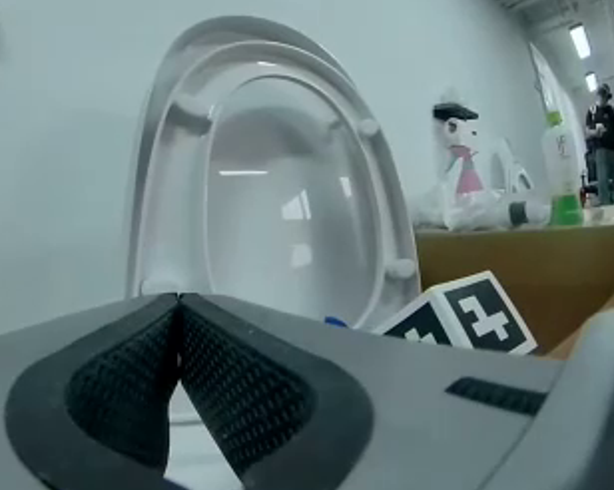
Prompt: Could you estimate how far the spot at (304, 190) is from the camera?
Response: around 439 mm

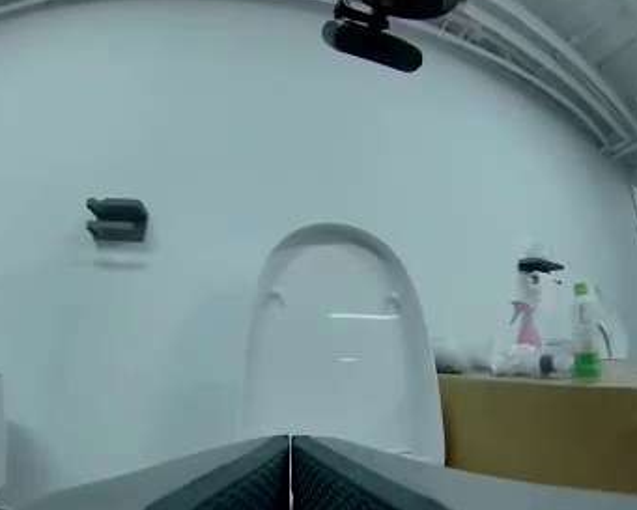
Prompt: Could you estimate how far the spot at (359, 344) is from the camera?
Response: around 570 mm

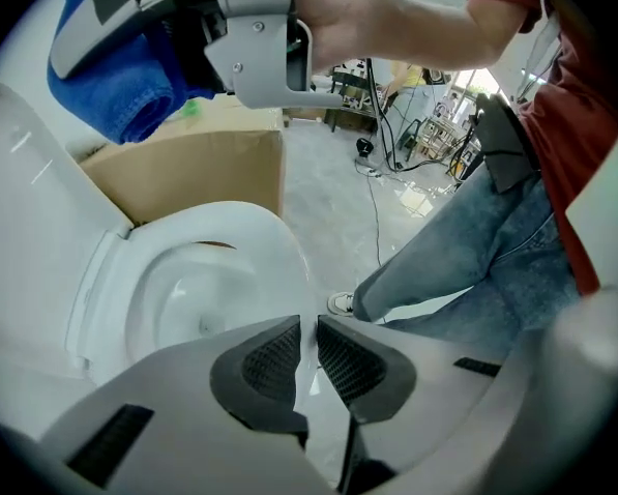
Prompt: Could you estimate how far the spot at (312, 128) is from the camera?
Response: around 2049 mm

